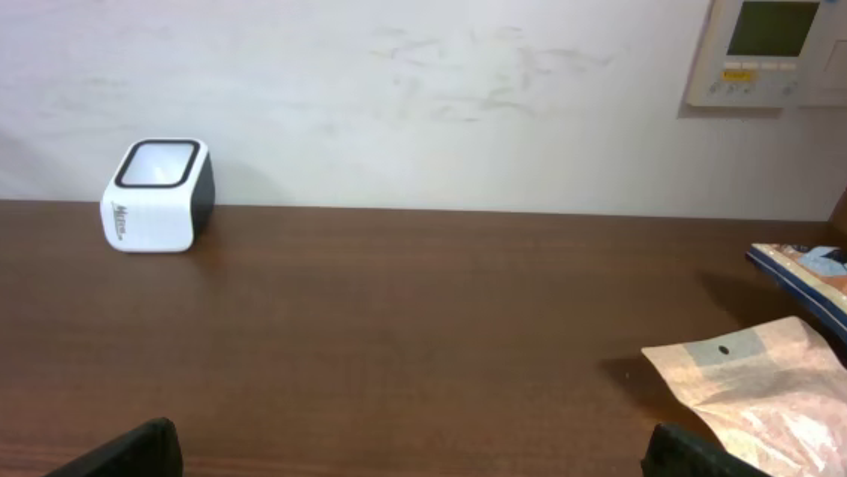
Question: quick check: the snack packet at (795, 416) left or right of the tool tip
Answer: right

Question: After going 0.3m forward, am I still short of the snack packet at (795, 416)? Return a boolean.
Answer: false

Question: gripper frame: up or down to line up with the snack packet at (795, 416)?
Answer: down

